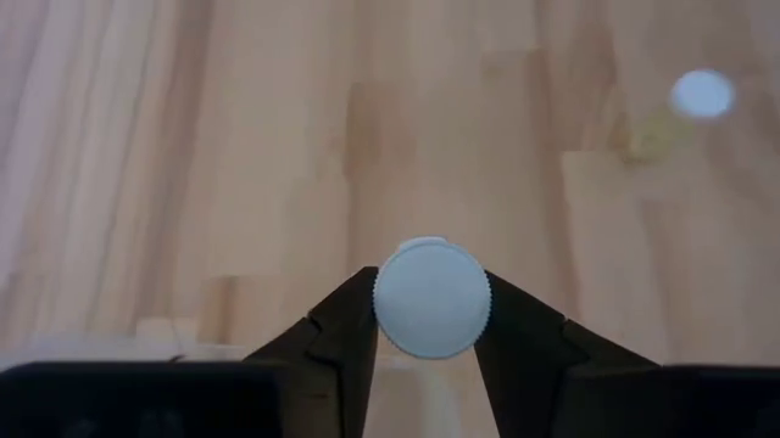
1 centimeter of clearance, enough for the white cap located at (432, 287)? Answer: no
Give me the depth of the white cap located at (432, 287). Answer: Close to 0.086 meters.
